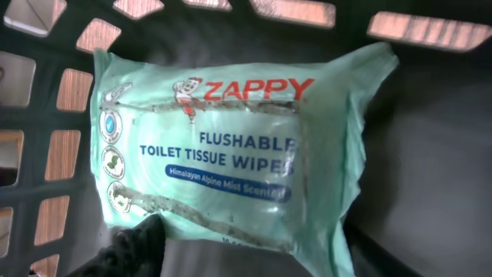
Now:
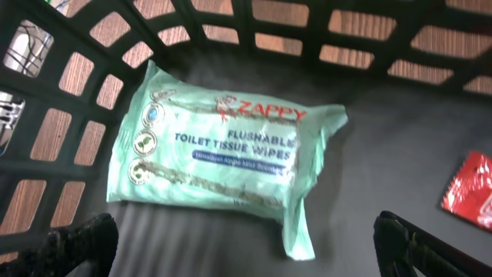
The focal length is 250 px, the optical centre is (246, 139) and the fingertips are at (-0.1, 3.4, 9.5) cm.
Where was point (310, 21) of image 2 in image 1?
out of view
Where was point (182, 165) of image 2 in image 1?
[158, 186]
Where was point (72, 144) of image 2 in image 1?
[36, 162]
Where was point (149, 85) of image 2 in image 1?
[102, 84]
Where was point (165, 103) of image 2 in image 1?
[119, 106]
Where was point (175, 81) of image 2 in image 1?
[137, 68]
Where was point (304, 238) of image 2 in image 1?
out of view
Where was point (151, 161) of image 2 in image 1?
[124, 188]
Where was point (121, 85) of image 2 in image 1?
[90, 78]
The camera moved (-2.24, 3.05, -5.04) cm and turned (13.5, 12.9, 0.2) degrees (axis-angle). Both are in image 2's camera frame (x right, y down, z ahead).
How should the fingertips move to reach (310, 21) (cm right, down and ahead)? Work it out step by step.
Same point in image 1: out of view, so can't triangulate
Depth: about 11.4 cm
Right of the camera = (x - centre x) * depth / focal length = (310 - 246) * 11.4 / 250 = 2.9 cm
Down from the camera = (y - centre y) * depth / focal length = (21 - 139) * 11.4 / 250 = -5.4 cm
From the fingertips = (right, down, depth) - fingertips = (2.9, -5.4, 11.4) - (-0.1, 3.4, 9.5) = (3.0, -8.8, 1.9) cm
Is that point where the fingertips would close? no
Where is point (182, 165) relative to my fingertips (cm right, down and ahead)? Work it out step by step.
Same point in image 1: (158, 186)
Lens distortion: small
Corrected for the turn = (158, 186) rotated by (-13.5, -12.9, -0.2) degrees = (77, 262)
Shift in x = 77 - 182 = -105 px
Pixels from centre = 77 - 246 = -169 px
Depth = (focal length * move right - pixels from centre * move ahead) / shift = (250 * (-2.24) - (-169) * (-5.04)) / (-105) = (-560 - 851.76) / (-105) = -1411.76 / (-105) = 13.4 cm
Right of the camera = (x - centre x) * depth / focal length = (182 - 246) * 13.4 / 250 = -3.4 cm
Down from the camera = (y - centre y) * depth / focal length = (165 - 139) * 13.4 / 250 = 1.4 cm
From the fingertips = (right, down, depth) - fingertips = (-3.4, 1.4, 13.4) - (-0.1, 3.4, 9.5) = (-3.3, -2.0, 3.9) cm
Is that point where the fingertips would close? no
